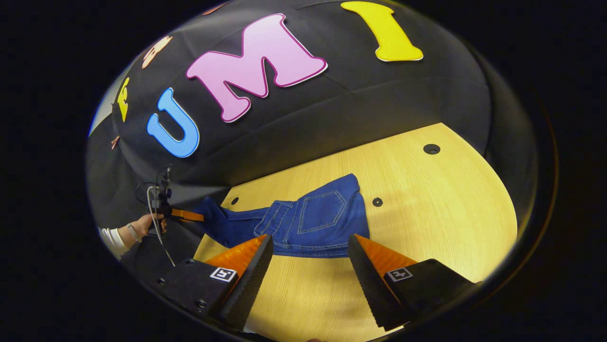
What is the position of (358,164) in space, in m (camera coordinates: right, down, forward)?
(0.170, -0.036, 0.453)

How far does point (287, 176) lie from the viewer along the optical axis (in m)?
0.59

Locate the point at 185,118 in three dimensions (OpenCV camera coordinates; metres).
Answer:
(-0.447, -0.239, 0.399)

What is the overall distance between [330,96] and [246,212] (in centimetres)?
51.9

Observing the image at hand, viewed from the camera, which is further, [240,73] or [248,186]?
[248,186]

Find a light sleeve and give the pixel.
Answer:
[111,237]

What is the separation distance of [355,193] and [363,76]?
0.36 m

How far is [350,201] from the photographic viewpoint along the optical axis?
34.9 centimetres

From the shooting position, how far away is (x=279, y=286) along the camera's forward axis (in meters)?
0.27

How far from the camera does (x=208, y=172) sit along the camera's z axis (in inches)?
24.83

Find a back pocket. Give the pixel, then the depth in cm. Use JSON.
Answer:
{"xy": [322, 211], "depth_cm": 37.4}

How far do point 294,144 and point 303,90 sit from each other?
21.3 cm

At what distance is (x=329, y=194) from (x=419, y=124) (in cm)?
42.8

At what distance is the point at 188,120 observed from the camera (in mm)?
408

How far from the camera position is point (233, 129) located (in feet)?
1.49

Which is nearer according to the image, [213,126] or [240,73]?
[240,73]

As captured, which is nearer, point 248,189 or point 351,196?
point 351,196

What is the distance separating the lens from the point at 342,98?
0.37m

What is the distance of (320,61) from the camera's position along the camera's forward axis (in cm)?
28.3
